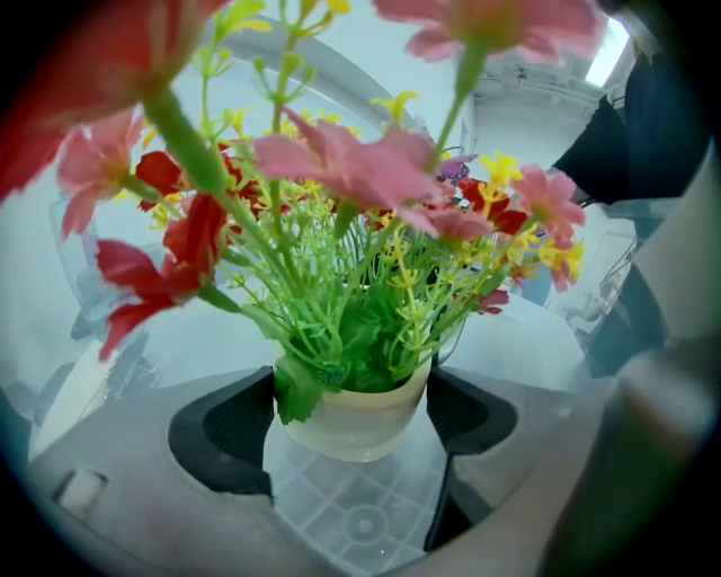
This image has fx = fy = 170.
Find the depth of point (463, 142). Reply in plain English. The depth is 1.54 meters.
